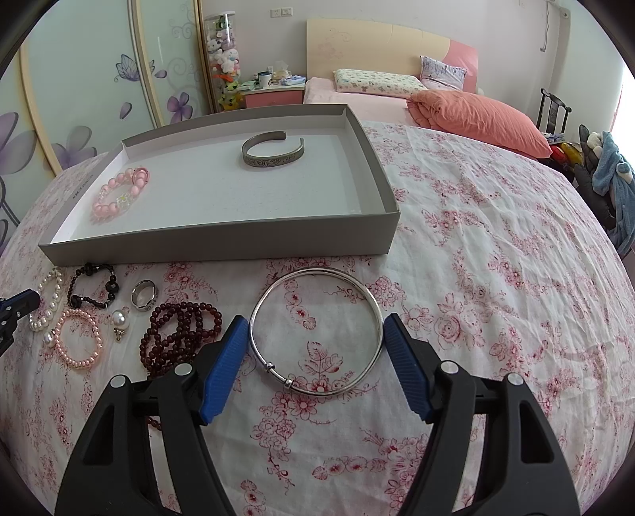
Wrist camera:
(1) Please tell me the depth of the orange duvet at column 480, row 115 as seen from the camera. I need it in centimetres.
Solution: It's roughly 74.3 cm from the lens.
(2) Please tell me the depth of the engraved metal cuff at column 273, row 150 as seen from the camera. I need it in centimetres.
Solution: It's roughly 23.4 cm from the lens.
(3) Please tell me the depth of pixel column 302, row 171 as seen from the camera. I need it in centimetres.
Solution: It's roughly 20.8 cm from the lens.
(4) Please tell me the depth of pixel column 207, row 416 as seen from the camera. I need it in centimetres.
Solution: It's roughly 6.0 cm from the lens.
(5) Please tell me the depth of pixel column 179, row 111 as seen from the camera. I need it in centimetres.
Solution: It's roughly 132.5 cm from the lens.
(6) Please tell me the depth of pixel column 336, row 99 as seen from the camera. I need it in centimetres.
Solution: It's roughly 124.0 cm from the lens.
